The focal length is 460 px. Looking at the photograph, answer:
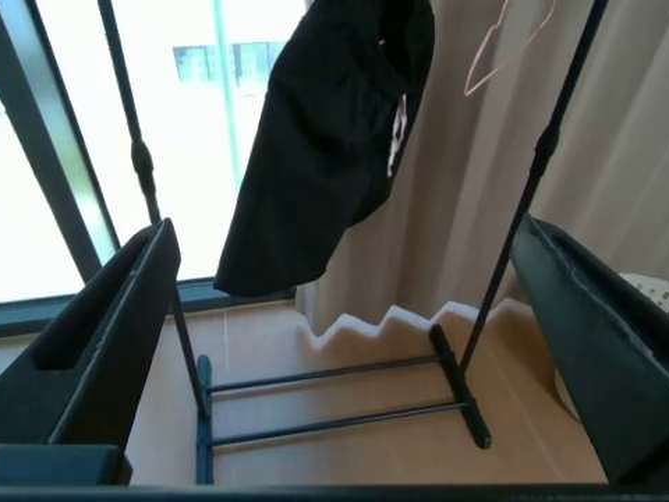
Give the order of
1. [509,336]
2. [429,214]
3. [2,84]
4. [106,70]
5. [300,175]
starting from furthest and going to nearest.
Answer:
[509,336], [429,214], [106,70], [2,84], [300,175]

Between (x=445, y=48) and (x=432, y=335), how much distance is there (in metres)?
0.883

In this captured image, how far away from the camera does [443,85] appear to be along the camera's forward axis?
1.063 metres

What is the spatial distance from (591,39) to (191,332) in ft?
4.285

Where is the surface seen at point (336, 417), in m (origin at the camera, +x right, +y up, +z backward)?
(0.005, -0.471, -1.290)

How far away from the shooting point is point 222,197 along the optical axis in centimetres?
140.1

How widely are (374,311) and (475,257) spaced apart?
363 mm

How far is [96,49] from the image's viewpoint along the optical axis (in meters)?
1.054

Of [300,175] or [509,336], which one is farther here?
[509,336]

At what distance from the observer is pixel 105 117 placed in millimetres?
1167

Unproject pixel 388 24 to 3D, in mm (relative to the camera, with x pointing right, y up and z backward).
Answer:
(85, 363, -737)

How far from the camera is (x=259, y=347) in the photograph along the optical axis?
1457 millimetres

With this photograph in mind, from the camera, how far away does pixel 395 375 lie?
1.404 metres

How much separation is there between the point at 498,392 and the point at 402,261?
48.1 centimetres

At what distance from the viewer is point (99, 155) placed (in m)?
1.233

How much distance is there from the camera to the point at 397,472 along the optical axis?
117.7 centimetres

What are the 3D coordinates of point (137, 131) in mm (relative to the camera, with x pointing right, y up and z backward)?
(-317, 191, -722)

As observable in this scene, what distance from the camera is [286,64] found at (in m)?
0.573

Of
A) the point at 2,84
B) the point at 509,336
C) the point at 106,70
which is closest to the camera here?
the point at 2,84

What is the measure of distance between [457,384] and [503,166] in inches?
24.89

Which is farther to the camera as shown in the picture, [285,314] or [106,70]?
[285,314]

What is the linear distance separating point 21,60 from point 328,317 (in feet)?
3.308

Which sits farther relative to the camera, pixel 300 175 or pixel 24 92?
pixel 24 92
